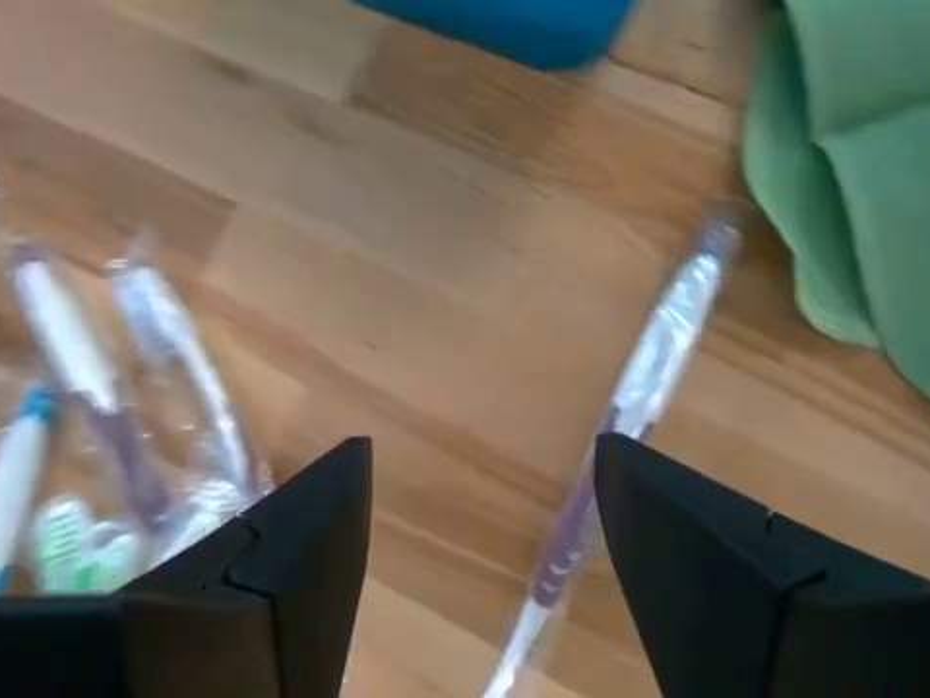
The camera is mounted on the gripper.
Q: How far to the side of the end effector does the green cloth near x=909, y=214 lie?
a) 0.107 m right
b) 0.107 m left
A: a) 0.107 m right
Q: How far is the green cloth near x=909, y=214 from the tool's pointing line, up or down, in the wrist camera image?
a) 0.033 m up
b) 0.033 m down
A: a) 0.033 m up
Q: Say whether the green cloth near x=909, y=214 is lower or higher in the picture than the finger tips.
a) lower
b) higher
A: b) higher
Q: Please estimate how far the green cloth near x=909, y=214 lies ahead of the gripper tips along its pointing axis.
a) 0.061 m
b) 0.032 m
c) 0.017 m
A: a) 0.061 m
